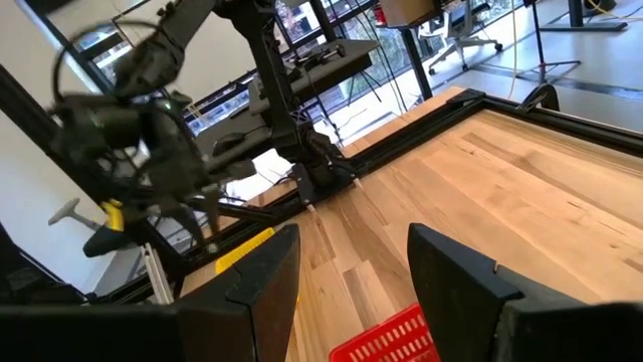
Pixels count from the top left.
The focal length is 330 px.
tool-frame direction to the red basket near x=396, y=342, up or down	down
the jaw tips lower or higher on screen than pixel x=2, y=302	higher
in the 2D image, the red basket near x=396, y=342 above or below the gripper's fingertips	below
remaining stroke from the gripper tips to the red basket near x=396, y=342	0.15 m
